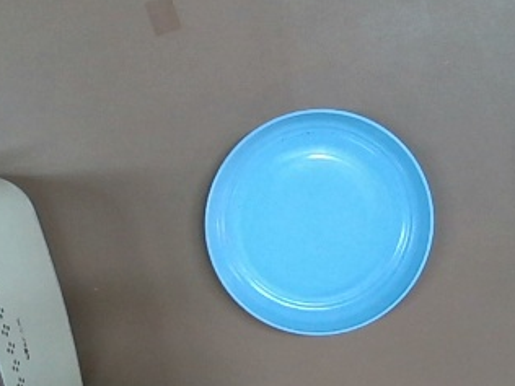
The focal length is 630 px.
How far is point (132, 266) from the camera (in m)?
0.582
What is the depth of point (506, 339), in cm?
59.3
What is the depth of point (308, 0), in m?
0.544
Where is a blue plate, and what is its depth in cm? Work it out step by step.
Location: (320, 210)
Endpoints: (206, 222), (432, 222)
Size in the image = 432 - 206 = 226 px
Actual size ~ 19.9 cm
Distance = focal length * actual size / size in the image = 630 * 19.9 / 226 = 55.5 cm
